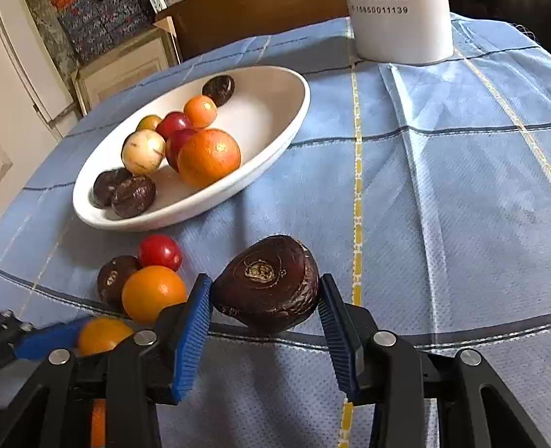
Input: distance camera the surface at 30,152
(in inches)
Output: Approximately 41.1 in.
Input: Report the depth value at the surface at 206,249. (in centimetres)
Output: Approximately 20.5 cm.
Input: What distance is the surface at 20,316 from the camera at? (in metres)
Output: Approximately 0.215 m.
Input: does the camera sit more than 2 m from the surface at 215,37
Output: Nope.
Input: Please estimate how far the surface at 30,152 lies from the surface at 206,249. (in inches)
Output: Approximately 56.7 in.
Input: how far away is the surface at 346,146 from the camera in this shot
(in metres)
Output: Approximately 0.234 m.
